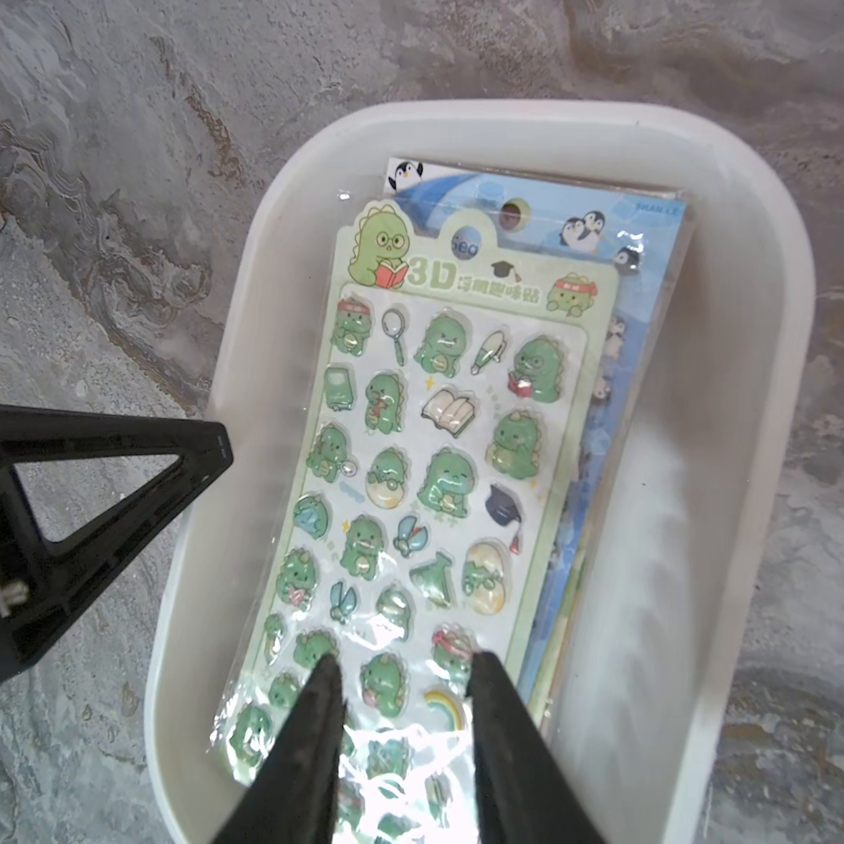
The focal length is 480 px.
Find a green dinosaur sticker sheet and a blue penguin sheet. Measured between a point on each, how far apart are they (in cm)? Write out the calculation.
Green dinosaur sticker sheet: at (464, 332), depth ≈ 15.9 cm
Blue penguin sheet: at (632, 230), depth ≈ 13.9 cm
Difference across the image ≈ 5.3 cm
Depth difference = 15.9 − 13.9 = 2.0 cm
Straight-line distance = √(difference across the image² + depth difference²) = √(5.3² + 2.0²) = 5.7 cm
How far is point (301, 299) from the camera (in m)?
0.182
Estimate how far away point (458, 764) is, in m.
0.149
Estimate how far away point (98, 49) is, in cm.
31.5
